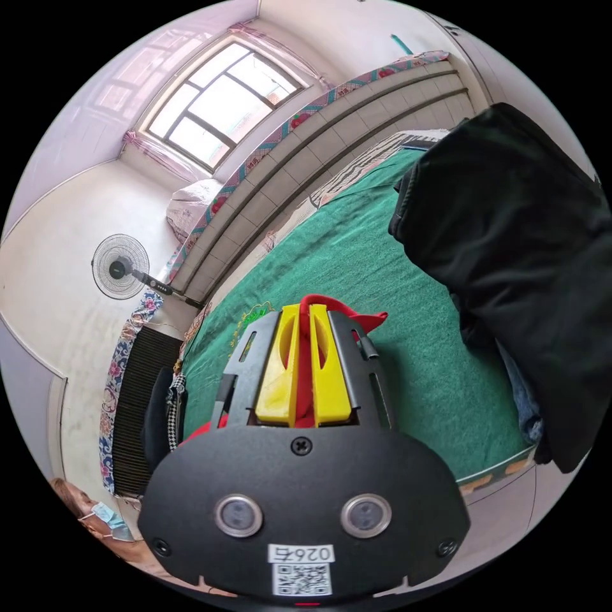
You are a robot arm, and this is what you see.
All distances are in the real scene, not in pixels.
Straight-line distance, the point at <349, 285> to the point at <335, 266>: 10.9 centimeters.
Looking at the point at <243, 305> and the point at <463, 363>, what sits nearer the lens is the point at <463, 363>.
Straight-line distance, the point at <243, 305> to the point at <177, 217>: 329.5 centimeters.
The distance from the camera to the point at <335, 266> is 61.2 centimeters.
